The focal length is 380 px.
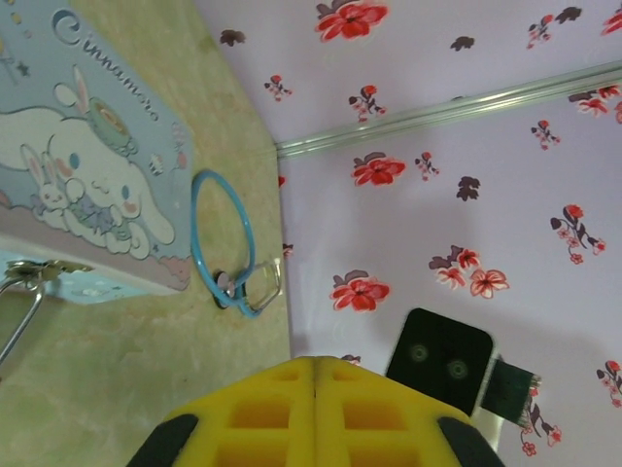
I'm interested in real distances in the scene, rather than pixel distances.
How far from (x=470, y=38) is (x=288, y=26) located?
1.096ft

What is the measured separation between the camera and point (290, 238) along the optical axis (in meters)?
0.848

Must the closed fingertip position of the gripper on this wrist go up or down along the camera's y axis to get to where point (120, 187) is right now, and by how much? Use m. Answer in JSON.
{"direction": "up", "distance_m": 0.054}

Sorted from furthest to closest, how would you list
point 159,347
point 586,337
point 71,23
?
1. point 586,337
2. point 159,347
3. point 71,23

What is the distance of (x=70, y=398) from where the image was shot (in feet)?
0.771

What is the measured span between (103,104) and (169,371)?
234 millimetres

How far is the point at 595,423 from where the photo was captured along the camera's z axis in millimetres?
605

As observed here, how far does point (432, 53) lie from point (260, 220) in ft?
1.468

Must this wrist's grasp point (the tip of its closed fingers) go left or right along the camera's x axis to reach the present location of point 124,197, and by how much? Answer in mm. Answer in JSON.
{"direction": "left", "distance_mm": 103}

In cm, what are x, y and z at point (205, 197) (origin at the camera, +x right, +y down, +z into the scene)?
(-13.0, -4.5, 47.1)

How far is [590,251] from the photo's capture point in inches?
27.22

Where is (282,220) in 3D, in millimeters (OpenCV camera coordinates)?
(-65, -29, 870)

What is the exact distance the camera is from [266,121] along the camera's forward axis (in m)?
0.831

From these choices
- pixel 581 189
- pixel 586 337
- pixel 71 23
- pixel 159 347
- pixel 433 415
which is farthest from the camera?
pixel 581 189

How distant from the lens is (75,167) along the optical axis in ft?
0.577

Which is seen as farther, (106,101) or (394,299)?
(394,299)

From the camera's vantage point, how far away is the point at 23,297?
0.218 metres

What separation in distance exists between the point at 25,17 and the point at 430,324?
0.739 ft

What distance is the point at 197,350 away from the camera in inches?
15.27

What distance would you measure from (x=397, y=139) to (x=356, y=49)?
9.69 inches

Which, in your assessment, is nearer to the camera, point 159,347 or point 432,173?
point 159,347

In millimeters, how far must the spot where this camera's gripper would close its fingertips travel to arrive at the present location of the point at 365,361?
669

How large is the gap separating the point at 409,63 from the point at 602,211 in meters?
0.457

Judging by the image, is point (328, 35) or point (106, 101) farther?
point (328, 35)

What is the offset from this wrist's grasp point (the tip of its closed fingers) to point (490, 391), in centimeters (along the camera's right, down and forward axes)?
(7.6, 3.8, 6.7)

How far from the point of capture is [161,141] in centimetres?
25.2

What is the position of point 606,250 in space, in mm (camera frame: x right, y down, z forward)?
(536, 31, 685)
